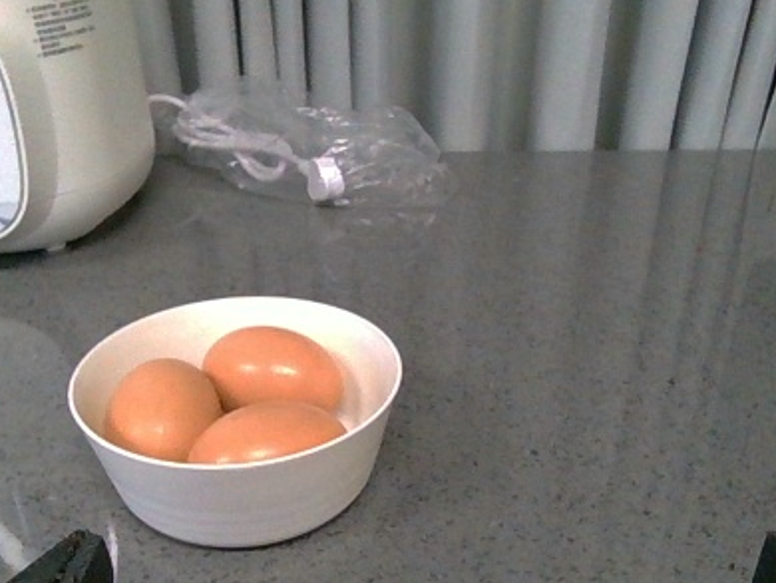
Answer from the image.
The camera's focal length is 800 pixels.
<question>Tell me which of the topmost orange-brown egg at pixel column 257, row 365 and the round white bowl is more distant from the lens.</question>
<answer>topmost orange-brown egg</answer>
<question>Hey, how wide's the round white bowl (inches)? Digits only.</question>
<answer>4.1</answer>
